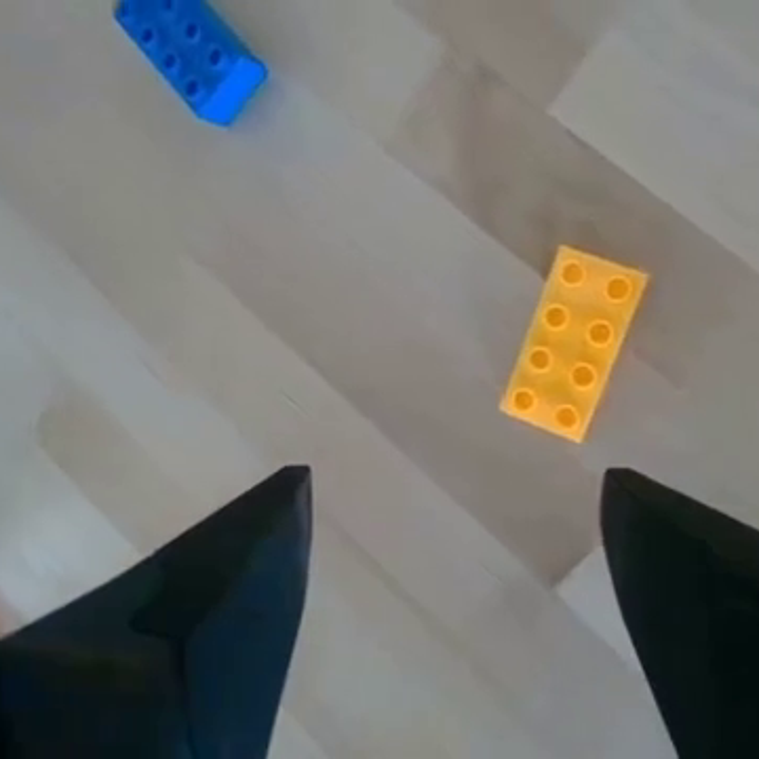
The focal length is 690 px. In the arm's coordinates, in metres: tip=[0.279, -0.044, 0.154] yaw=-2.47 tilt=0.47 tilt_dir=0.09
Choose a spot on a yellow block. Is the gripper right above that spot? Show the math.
Yellow block: at (572, 344)
Spot straight below the gripper: (594, 384)
Gap right in the picture ≈ -0.008 m
Gap up in the picture ≈ 0.014 m
Picture right, in the arm's axes = (cos(yaw), sin(yaw)) = (cos(-2.47), sin(-2.47)) = (-0.783, -0.622)
Picture up, in the arm's axes = (-sin(yaw), cos(yaw)) = (0.622, -0.783)
Move = gap right · picture right + gap up · picture up = -0.008 · (-0.783, -0.622) + 0.014 · (0.622, -0.783) = (0.015, -0.006) m
Goal = tip + move = (0.279, -0.044) + (0.015, -0.006) = (0.294, -0.050) m
Length of the move = √(0.015² + (-0.006)²) = 0.016 m
Lined up (within 0.02 m)? 0.016 < 0.02, so yes
